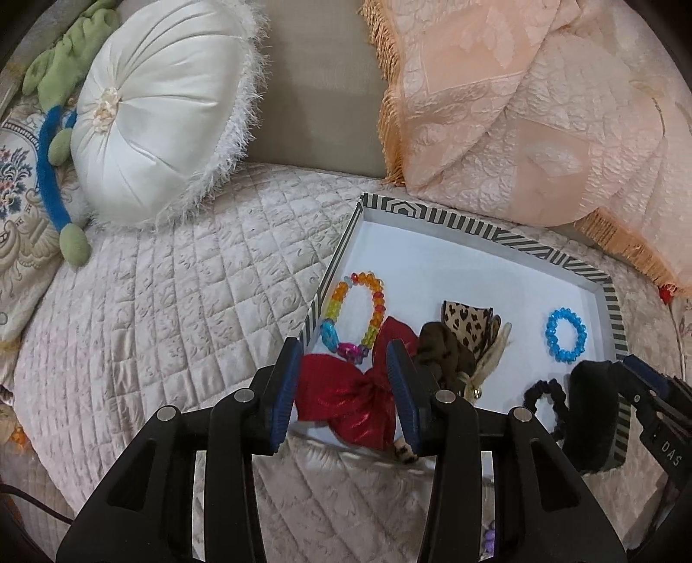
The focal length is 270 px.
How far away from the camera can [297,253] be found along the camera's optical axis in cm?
27.0

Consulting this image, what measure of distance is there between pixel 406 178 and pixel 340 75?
167 mm

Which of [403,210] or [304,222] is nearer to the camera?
[403,210]

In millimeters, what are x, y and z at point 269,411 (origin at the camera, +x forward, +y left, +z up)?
(72, 22, -38)

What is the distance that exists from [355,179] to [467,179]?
15.8 centimetres

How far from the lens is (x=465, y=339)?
0.193 metres

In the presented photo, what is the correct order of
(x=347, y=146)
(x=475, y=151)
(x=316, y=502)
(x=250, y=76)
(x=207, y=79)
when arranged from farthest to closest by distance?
1. (x=347, y=146)
2. (x=475, y=151)
3. (x=250, y=76)
4. (x=207, y=79)
5. (x=316, y=502)

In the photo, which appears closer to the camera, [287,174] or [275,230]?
[275,230]

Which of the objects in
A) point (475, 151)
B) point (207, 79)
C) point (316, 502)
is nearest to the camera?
point (316, 502)

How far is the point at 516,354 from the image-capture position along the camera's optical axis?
19.9cm

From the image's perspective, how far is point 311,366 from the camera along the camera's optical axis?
173 mm

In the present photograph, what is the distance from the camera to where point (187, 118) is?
0.685ft

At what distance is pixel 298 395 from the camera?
162mm

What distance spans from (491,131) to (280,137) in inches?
11.86

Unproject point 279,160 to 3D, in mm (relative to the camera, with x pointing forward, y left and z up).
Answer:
(395, 104, 203)

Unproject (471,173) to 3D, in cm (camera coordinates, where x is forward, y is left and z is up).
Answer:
(28.4, -15.9, 13.7)

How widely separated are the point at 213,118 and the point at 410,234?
25.1cm

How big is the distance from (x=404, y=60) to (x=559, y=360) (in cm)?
34.7

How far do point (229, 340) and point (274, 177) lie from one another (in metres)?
0.251

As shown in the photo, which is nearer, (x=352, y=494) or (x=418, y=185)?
(x=352, y=494)

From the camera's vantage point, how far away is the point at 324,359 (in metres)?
0.177

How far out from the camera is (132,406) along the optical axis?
0.170m

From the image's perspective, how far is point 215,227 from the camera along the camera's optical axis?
29.3 centimetres
